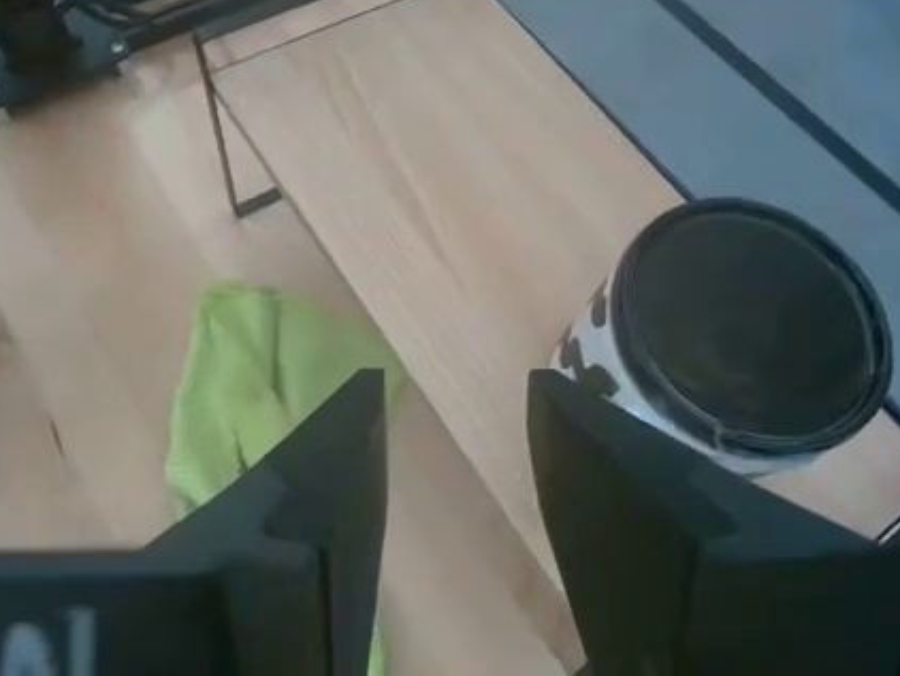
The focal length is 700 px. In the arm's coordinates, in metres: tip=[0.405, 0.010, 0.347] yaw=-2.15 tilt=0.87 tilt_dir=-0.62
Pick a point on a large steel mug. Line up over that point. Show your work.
Large steel mug: at (745, 335)
Going straight down, the gripper lands at: (392, 608)
Error right in the image ≈ 0.122 m
Error up in the image ≈ 0.074 m
Image right, in the arm's axes = (cos(yaw), sin(yaw)) = (cos(-2.15), sin(-2.15)) = (-0.547, -0.837)
Image up, in the arm's axes = (-sin(yaw), cos(yaw)) = (0.837, -0.547)
Move = error right · image right + error up · image up = 0.122 · (-0.547, -0.837) + 0.074 · (0.837, -0.547) = (-0.005, -0.143) m
Target = tip + move = (0.405, 0.010) + (-0.005, -0.143) = (0.400, -0.133) m
Distance to move = √((-0.005)² + (-0.143)²) = 0.143 m
Already lined up (within 0.02 m)? 0.143 ≥ 0.02, so no
